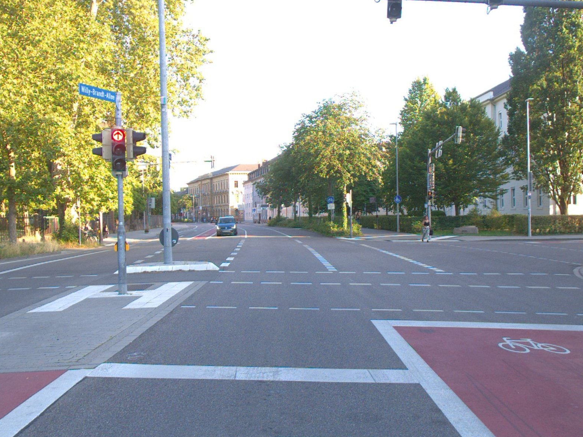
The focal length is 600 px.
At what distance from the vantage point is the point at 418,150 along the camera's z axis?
161 ft

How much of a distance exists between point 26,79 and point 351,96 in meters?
24.1

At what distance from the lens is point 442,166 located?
45.9 meters

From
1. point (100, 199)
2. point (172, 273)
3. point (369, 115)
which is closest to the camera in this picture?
point (172, 273)

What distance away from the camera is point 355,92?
4558 centimetres

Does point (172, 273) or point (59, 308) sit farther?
point (172, 273)

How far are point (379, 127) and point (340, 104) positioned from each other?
3426 millimetres

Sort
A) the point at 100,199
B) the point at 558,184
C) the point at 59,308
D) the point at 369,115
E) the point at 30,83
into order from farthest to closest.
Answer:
the point at 369,115, the point at 558,184, the point at 100,199, the point at 30,83, the point at 59,308

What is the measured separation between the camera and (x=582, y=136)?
134 feet

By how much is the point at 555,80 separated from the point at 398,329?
126 ft

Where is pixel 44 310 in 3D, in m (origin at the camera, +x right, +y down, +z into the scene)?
(-4.24, 1.51, 10.29)

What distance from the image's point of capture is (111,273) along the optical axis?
17650mm

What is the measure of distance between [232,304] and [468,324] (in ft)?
12.9

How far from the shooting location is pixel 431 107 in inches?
2029

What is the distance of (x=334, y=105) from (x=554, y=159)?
743 inches

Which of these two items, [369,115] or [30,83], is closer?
[30,83]

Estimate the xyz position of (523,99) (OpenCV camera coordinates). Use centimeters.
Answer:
(1681, -822, 4351)

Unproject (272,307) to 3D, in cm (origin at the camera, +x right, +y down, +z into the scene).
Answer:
(-33, 143, 1015)

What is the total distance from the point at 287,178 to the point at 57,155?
38.1m

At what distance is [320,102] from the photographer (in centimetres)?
5179

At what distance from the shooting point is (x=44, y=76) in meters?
29.1

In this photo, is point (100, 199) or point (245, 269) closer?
point (245, 269)

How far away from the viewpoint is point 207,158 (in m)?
43.6
